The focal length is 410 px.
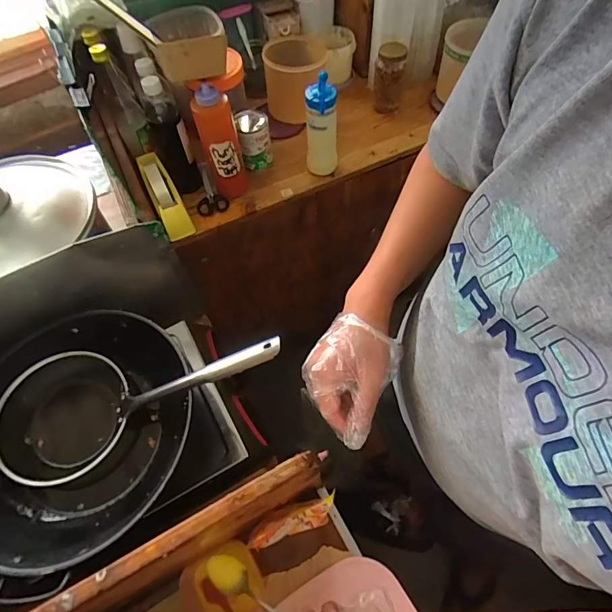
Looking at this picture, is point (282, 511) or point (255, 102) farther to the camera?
point (255, 102)

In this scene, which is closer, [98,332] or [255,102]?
[98,332]

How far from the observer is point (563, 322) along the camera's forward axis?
23.8cm

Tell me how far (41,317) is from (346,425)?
51.4 centimetres

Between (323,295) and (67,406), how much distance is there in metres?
0.765

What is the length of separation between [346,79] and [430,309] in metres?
0.860

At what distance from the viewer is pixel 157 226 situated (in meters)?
0.635

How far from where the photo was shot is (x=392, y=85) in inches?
37.74

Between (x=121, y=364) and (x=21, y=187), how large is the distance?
45.9 centimetres

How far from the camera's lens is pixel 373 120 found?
99.5cm

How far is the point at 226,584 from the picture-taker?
1.764ft

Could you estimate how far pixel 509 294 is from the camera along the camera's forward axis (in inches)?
10.64

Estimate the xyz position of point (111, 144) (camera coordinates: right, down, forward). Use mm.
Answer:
(-394, -327, 832)

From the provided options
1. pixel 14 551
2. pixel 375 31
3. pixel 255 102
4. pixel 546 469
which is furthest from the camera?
pixel 255 102

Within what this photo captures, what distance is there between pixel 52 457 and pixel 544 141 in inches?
27.78

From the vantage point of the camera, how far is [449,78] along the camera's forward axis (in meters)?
0.955

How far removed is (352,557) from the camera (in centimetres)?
60.6

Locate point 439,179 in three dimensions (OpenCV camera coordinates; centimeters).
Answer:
(14.4, -13.6, 44.3)

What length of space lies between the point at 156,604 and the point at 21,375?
0.392 metres

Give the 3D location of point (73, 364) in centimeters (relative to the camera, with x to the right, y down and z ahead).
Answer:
(-36.4, 9.2, 64.2)

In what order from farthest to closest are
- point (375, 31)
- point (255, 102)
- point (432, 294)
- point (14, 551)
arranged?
1. point (255, 102)
2. point (375, 31)
3. point (14, 551)
4. point (432, 294)

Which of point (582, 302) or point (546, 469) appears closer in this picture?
point (582, 302)

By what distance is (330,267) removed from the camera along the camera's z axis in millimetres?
1160
